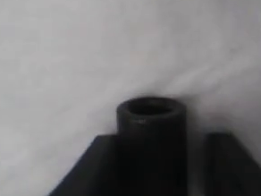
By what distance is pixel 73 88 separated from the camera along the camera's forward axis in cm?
12.8

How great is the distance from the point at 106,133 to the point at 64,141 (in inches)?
0.52

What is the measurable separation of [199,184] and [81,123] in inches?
1.50

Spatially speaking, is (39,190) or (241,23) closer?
(241,23)

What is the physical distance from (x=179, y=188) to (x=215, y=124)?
2.1 centimetres

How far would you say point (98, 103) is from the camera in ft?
0.421

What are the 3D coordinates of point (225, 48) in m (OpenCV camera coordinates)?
(0.026, -0.013, 0.117)

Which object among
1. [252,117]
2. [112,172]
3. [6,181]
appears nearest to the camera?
[112,172]

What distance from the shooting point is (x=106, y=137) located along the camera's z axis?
0.114 metres

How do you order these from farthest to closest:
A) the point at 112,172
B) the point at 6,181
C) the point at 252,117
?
the point at 6,181 → the point at 252,117 → the point at 112,172

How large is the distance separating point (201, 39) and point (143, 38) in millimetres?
16

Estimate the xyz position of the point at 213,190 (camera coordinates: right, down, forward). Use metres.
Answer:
(0.020, 0.022, 0.108)

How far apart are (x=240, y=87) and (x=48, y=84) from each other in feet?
0.179

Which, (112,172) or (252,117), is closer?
(112,172)

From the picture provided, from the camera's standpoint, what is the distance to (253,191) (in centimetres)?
8.6

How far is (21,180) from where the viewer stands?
5.54 inches

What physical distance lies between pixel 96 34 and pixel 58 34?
0.036 ft

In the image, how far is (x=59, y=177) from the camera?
0.138 meters

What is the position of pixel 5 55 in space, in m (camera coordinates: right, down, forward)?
(-0.036, -0.012, 0.128)

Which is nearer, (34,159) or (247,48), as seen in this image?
(247,48)

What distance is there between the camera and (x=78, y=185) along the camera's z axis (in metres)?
0.091

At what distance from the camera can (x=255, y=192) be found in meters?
0.086

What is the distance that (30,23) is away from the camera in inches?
4.88
